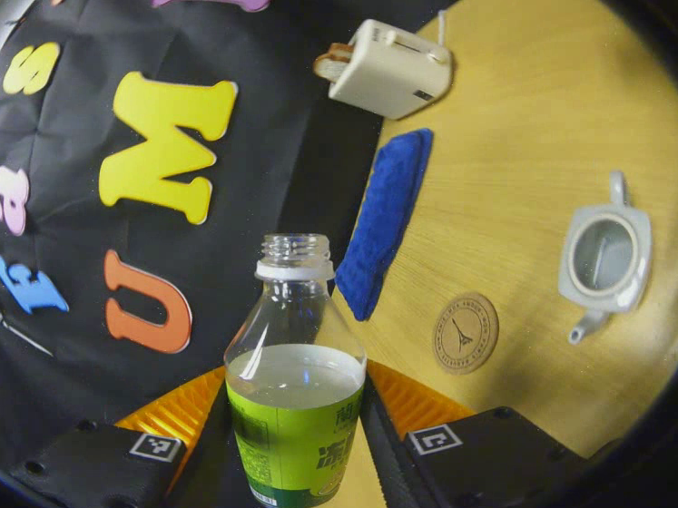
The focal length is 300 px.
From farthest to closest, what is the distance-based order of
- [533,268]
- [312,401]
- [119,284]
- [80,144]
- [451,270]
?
[119,284] > [80,144] > [451,270] > [533,268] > [312,401]

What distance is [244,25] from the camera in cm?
39.6

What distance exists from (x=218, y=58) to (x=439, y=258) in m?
0.61

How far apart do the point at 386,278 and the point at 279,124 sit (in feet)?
1.24

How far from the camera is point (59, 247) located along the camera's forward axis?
0.50m

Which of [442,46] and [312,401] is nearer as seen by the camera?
[312,401]

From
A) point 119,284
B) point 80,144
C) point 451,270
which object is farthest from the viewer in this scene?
point 119,284

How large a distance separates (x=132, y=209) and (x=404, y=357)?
0.60 meters

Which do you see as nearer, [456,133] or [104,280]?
[456,133]

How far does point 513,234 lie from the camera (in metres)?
0.23

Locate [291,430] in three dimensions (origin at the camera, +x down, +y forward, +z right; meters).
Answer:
(0.076, 0.090, -0.014)

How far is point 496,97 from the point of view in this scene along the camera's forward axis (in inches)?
10.23

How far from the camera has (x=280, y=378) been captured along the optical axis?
0.09 metres

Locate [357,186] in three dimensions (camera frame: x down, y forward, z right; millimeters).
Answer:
(-157, 585, 40)

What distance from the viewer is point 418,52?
0.31 metres

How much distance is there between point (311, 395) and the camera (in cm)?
9.3

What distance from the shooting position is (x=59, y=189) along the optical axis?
42.8cm

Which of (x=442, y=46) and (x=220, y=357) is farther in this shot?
(x=220, y=357)

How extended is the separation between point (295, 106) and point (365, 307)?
44.6 cm

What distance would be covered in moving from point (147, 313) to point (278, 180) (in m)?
0.49

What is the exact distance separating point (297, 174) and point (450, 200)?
0.31 meters

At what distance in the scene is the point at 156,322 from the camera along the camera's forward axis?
0.60 metres

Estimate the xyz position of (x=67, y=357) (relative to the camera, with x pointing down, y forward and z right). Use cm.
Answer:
(40.2, 56.0, -83.7)
